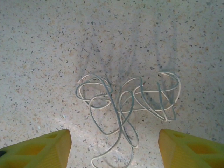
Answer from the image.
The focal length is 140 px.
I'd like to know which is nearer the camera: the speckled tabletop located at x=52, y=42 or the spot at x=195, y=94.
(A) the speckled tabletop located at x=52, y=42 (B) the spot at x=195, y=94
(B) the spot at x=195, y=94
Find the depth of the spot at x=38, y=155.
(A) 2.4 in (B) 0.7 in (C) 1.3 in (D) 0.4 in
(A) 2.4 in
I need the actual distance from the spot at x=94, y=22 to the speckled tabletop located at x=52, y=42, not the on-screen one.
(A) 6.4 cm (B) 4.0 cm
(A) 6.4 cm
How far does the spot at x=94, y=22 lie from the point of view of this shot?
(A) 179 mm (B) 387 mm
(A) 179 mm
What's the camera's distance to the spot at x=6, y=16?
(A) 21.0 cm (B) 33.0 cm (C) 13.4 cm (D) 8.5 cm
(A) 21.0 cm
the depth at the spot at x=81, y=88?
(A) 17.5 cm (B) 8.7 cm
(A) 17.5 cm
